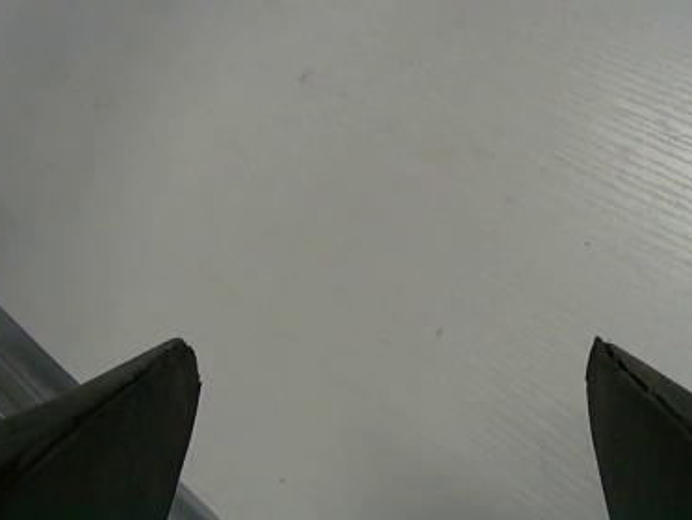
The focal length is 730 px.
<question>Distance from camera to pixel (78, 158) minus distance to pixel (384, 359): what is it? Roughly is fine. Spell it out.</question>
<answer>Five inches.</answer>
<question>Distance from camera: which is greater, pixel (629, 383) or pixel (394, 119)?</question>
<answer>Pixel (394, 119).</answer>
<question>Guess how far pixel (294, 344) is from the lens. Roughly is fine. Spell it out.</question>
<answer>Fourteen inches.</answer>
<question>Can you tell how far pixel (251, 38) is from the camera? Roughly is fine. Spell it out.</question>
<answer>Fifteen inches.</answer>
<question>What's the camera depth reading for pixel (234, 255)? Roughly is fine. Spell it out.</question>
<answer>Fifteen inches.</answer>
